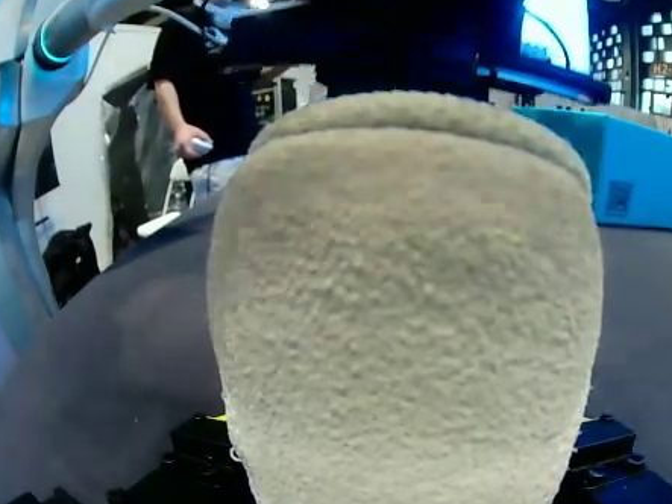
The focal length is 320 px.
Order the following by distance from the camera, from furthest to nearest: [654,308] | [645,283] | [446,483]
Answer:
1. [645,283]
2. [654,308]
3. [446,483]

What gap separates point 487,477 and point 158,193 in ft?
10.102

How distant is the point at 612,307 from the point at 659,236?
0.245 meters

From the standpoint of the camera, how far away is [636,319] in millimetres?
145

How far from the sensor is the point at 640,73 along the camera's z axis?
3071 mm

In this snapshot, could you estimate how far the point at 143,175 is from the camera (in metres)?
2.438

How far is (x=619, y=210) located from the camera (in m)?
0.284

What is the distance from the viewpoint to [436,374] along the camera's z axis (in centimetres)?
4.1

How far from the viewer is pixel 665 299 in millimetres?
153

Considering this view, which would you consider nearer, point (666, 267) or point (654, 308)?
point (654, 308)

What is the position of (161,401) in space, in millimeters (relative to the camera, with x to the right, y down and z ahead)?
(-106, 80, 151)

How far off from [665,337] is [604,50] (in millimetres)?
6708

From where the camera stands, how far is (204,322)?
0.219m

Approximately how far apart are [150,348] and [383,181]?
0.225 metres

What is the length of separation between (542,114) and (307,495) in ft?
1.903

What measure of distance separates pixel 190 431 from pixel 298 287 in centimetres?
5.8

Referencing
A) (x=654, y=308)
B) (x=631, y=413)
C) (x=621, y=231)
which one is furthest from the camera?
(x=621, y=231)

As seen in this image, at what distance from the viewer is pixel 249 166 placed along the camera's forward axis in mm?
51

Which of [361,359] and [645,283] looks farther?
[645,283]

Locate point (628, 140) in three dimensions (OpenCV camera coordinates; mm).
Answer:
(334, -150, 244)

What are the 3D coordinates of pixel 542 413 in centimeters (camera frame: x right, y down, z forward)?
(3.3, 2.7, 4.0)

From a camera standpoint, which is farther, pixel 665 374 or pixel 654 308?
pixel 654 308

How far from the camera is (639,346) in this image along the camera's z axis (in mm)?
124
